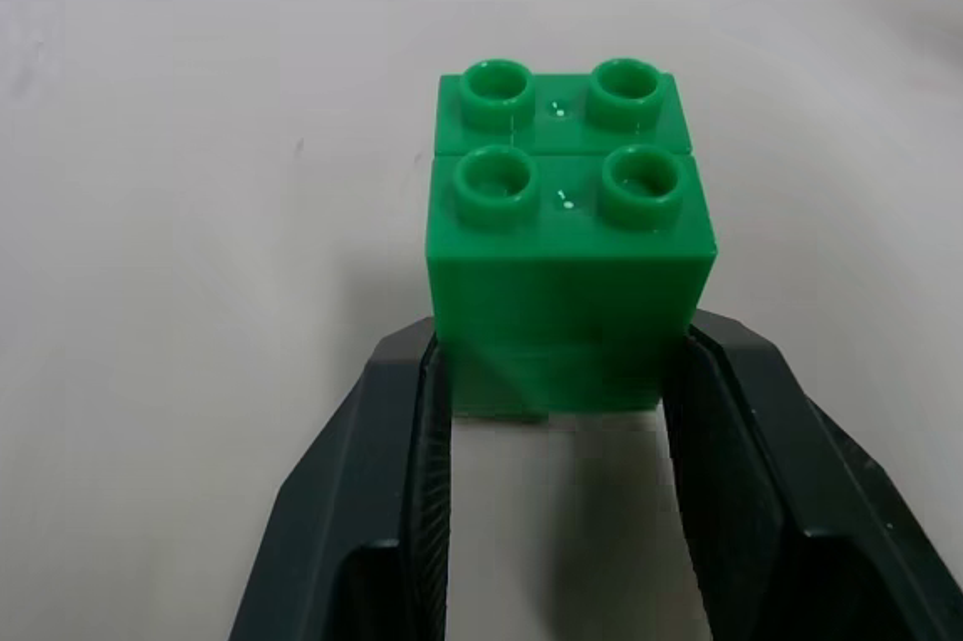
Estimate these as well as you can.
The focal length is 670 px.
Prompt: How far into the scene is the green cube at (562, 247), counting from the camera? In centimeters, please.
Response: It's about 7.7 centimeters away.

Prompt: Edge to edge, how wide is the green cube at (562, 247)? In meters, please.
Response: It measures about 0.033 meters.

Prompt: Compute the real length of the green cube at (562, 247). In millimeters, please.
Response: Best guess, 50 millimeters.

